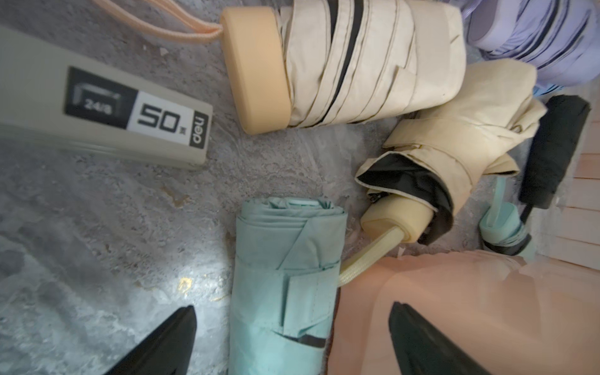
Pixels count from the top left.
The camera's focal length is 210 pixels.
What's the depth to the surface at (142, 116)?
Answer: 2.8 inches
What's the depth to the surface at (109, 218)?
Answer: 3.9 inches
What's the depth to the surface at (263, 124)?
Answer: 4.2 inches
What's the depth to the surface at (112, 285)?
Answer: 4.0 inches
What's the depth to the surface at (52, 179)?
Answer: 3.4 inches
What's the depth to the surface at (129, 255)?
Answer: 4.1 inches
